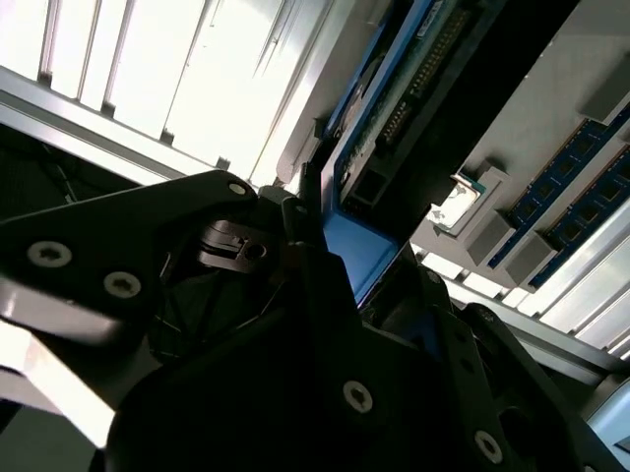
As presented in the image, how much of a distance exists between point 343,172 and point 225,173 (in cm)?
3.5

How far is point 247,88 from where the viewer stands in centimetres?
24.1

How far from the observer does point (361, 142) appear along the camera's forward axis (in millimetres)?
114

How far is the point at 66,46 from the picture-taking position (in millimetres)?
231

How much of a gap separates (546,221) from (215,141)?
236 mm

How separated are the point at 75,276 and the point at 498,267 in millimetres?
285

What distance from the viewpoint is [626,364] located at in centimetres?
34.6

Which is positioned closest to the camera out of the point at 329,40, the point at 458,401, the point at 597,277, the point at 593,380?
the point at 458,401

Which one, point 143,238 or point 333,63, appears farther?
point 333,63

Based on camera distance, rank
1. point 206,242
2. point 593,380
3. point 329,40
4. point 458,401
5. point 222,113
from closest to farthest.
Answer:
1. point 458,401
2. point 206,242
3. point 329,40
4. point 222,113
5. point 593,380

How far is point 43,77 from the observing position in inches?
9.43

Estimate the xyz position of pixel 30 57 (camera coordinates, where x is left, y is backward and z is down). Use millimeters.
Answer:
(172, -234, -107)

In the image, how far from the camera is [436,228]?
0.269 m

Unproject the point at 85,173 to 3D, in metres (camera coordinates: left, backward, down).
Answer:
(0.684, -1.155, -0.181)

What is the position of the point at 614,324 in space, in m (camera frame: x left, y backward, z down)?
(-0.254, -0.324, 0.077)

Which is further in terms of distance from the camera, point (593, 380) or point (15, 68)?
point (593, 380)

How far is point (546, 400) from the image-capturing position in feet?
0.299

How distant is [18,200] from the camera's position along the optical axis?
119.8 centimetres

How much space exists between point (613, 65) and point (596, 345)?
0.779 feet

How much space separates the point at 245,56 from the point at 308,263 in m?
0.185

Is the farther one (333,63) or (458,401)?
(333,63)

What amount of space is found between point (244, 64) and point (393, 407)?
220 millimetres

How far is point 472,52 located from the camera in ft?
0.287
